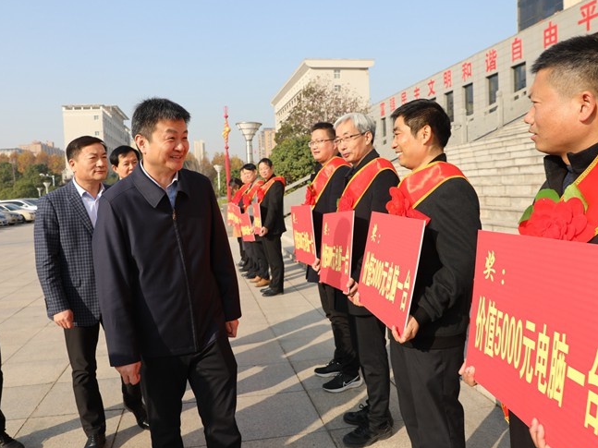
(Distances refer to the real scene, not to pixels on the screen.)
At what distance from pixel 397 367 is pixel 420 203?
0.80 meters

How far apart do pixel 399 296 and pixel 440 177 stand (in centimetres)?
54

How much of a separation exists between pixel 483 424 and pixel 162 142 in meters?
2.58

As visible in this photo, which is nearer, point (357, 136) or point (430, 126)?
point (430, 126)

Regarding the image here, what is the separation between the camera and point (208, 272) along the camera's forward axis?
224 cm

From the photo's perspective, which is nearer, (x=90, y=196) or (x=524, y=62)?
(x=90, y=196)

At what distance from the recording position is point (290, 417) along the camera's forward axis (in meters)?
3.25

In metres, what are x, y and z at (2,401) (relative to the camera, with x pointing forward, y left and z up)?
(3.64, 2.39, -1.43)

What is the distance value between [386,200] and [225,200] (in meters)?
31.1

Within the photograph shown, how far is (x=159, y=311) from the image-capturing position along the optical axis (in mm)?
2055

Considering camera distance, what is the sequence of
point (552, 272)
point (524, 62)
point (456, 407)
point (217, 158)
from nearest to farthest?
point (552, 272), point (456, 407), point (524, 62), point (217, 158)

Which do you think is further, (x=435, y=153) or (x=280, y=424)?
(x=280, y=424)

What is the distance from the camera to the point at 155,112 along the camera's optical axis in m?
2.12

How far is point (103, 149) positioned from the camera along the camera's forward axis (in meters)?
3.06

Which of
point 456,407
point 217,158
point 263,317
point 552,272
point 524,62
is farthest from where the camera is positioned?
point 217,158

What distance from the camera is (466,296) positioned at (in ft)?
6.71

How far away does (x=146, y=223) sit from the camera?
6.72ft

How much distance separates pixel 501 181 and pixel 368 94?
238ft

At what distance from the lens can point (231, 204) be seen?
8649 millimetres

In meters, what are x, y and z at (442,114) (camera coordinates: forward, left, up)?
(2.19, -0.66, 0.50)

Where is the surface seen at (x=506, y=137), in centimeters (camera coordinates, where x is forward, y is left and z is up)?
(1372, -592, 248)

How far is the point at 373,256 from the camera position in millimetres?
2361

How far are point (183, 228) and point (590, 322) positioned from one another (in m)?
1.60
